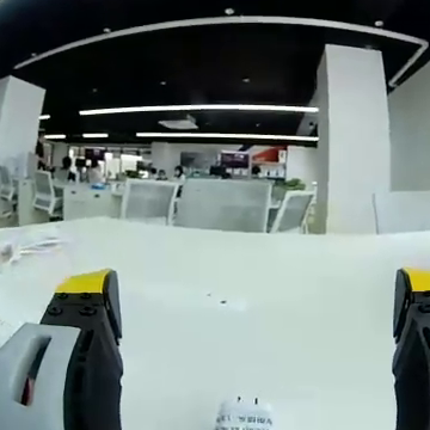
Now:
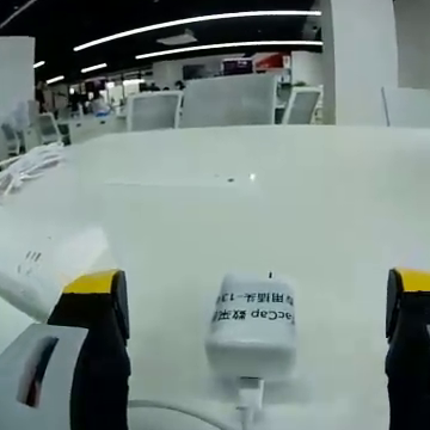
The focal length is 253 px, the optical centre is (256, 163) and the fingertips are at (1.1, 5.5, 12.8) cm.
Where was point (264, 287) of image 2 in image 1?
[251, 412]
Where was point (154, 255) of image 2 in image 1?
[153, 366]
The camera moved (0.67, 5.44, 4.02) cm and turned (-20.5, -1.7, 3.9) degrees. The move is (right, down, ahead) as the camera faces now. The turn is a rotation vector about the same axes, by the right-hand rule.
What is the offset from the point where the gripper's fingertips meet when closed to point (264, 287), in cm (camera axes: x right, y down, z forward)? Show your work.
Match in image 1: (251, 412)
Lens distortion: too large to triangulate
Estimated depth: about 10.7 cm
Right of the camera: about 0.3 cm
Down from the camera: about 5.8 cm
From the fingertips = (right, down, depth) - fingertips = (0.3, 5.8, 10.7) - (1.1, 5.5, 12.8) = (-0.8, 0.3, -2.1) cm
Is that point where the fingertips would close? yes
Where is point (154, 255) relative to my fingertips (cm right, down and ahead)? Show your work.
Match in image 1: (153, 366)
Lens distortion: too large to triangulate
Estimated depth: about 20.3 cm
Right of the camera: about -9.1 cm
Down from the camera: about 8.3 cm
From the fingertips = (right, down, depth) - fingertips = (-9.1, 8.3, 20.3) - (1.1, 5.5, 12.8) = (-10.2, 2.8, 7.5) cm
Is that point where the fingertips would close? no
